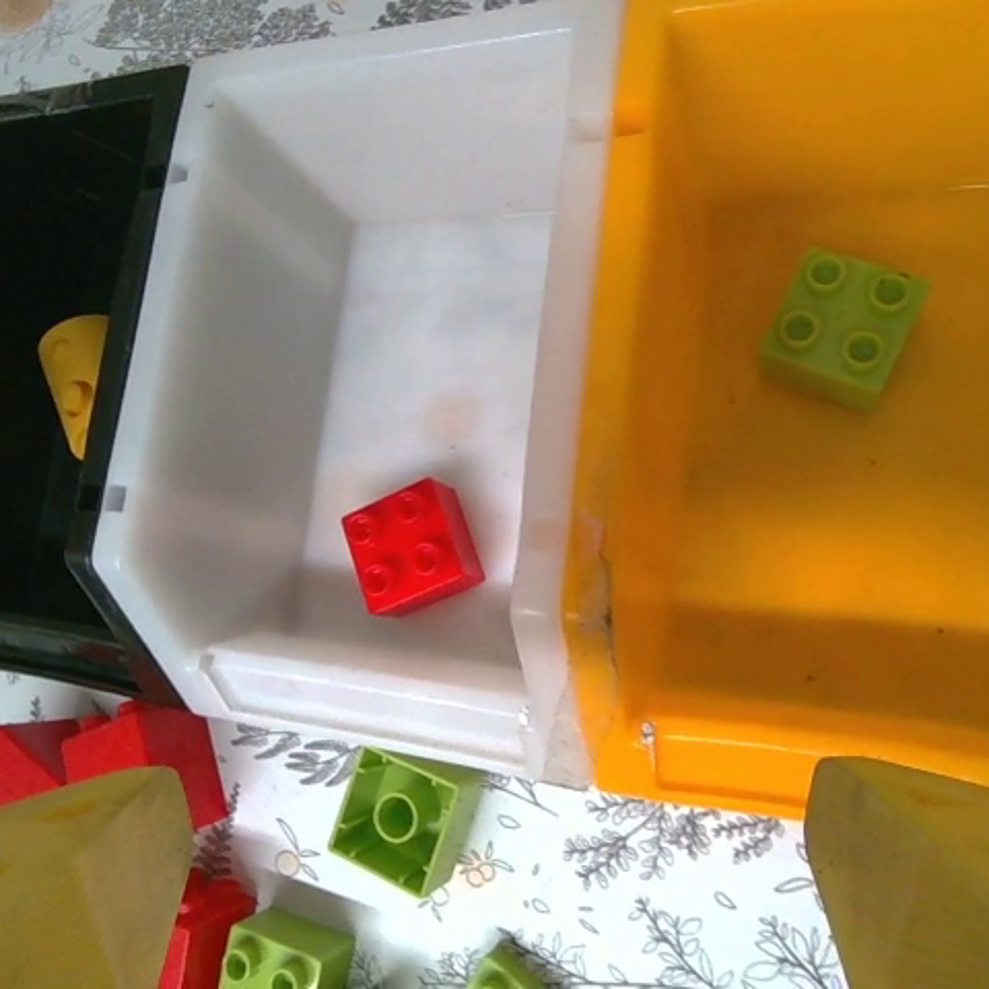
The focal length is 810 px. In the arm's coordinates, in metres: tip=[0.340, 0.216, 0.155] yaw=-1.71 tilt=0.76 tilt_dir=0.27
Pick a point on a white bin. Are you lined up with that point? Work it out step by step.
White bin: pixel (256, 310)
Spot straight below the gripper: (644, 748)
Gap right in the picture ~ -0.106 m
Gap up in the picture ~ 0.124 m
Picture right, in the arm's axes = (cos(yaw), sin(yaw)) = (cos(-1.71), sin(-1.71)) = (-0.139, -0.990)
Picture up, in the arm's axes = (-sin(yaw), cos(yaw)) = (0.990, -0.139)
Move = gap right * picture right + gap up * picture up = -0.106 * (-0.139, -0.990) + 0.124 * (0.990, -0.139) = (0.137, 0.088) m
New position = tip + move = (0.340, 0.216) + (0.137, 0.088) = (0.477, 0.304) m
Distance to move = sqrt(0.137**2 + 0.088**2) = 0.163 m
Lined up (within 0.02 m)? 0.163 >= 0.02, so no
